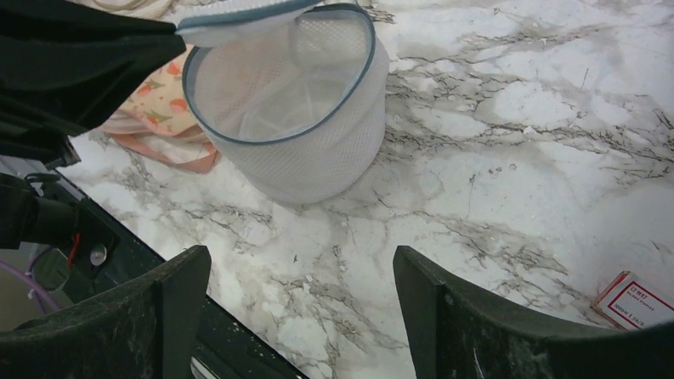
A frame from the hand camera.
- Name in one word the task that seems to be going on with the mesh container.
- Opening
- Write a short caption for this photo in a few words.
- White mesh basket on a marble-patterned surface
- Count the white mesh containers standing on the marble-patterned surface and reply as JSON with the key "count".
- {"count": 1}
- Along the approach direction, how far must the gripper still advance to reach the small red-and-white box at column 634, row 299 (centimetres)? Tell me briefly.
- About 3.6 centimeters.
- Lateral shift needed to align the end effector with the small red-and-white box at column 634, row 299 (centimetres)? Tell me briefly.
- Probably 24.5 centimeters right.
